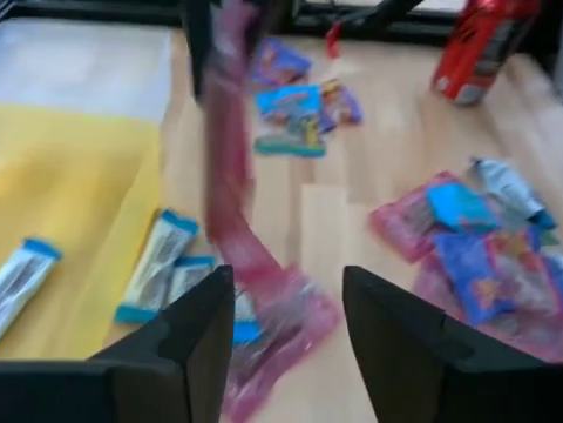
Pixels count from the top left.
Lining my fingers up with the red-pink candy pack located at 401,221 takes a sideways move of 4.6 inches to the right.
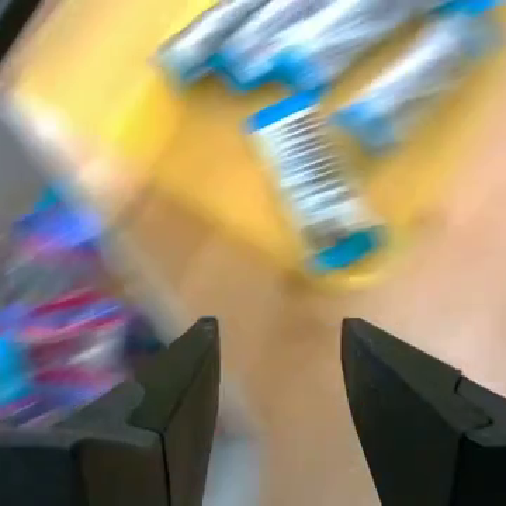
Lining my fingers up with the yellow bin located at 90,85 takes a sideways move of 3.9 inches to the left.
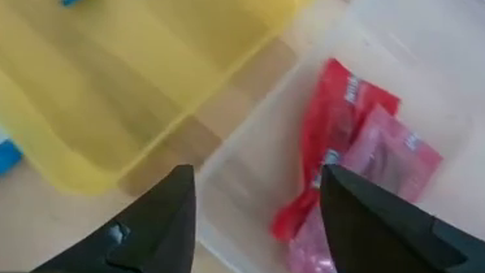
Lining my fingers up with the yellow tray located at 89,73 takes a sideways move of 3.6 inches to the left.
